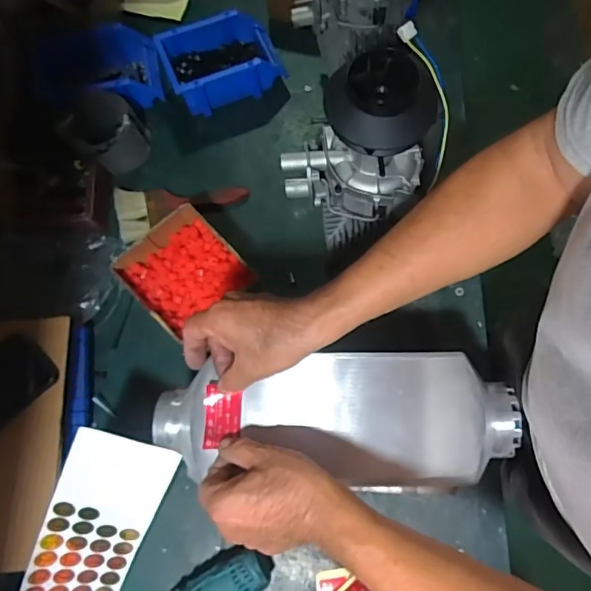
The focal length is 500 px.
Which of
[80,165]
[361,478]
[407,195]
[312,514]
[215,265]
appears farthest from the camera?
[80,165]

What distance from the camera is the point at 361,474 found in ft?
1.57

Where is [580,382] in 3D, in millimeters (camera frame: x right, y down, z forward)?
(190, 58, 313)

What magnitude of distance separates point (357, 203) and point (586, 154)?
0.917 ft

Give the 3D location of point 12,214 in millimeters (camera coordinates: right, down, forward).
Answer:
(-396, -114, 745)

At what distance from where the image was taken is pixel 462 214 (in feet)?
1.26

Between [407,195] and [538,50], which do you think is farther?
[538,50]

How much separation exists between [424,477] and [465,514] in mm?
219

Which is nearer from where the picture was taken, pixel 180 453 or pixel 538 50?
pixel 180 453

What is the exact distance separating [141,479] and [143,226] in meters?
0.38

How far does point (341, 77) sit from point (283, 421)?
0.34 meters

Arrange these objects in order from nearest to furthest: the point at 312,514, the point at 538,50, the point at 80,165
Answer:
the point at 312,514 < the point at 80,165 < the point at 538,50

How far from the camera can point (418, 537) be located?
0.36m

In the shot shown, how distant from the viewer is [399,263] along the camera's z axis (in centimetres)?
40.4

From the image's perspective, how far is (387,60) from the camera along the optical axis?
0.46 metres

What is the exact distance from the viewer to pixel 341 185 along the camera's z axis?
1.780ft

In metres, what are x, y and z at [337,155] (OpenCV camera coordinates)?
(0.049, -0.158, 0.555)

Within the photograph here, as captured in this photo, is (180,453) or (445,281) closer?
(445,281)

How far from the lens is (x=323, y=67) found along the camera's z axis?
0.88m

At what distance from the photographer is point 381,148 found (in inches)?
17.69

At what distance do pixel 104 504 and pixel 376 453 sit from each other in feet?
1.01

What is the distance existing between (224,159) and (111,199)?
186 millimetres

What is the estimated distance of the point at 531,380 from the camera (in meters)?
0.41
